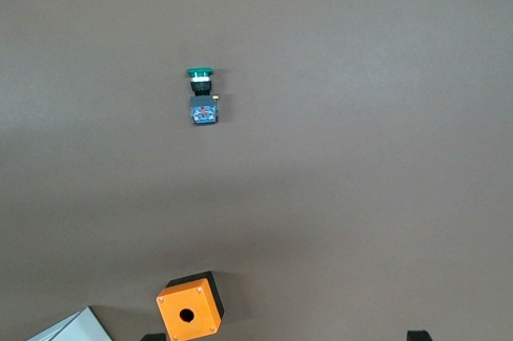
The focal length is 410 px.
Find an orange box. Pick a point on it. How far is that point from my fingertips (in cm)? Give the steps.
Where the fingertips would meet: at (287, 339), depth ≈ 16.4 cm
Orange box: at (189, 302), depth ≈ 60.1 cm
Ahead = object depth − fingertip depth = 60.1 − 16.4 = 43.7 cm
Right of the fingertips ≈ -17.4 cm
Down from the fingertips ≈ 10.5 cm
Distance = √(ahead² + right² + down²) = √(43.7² + (-17.4)² + 10.5²) = 48.2 cm
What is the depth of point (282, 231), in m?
0.65
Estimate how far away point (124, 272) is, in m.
0.66
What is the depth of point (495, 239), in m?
0.66
